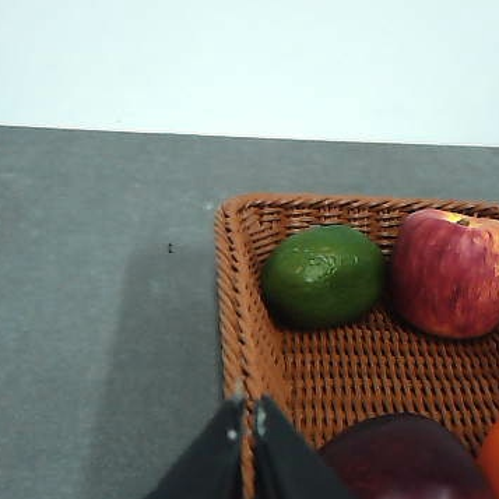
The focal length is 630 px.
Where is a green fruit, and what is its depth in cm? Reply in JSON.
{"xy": [324, 273], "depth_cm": 34.3}
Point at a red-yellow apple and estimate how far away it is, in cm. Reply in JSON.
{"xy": [454, 262], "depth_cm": 33.7}
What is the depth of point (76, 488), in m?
0.275
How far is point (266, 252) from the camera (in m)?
0.407
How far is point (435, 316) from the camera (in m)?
0.349
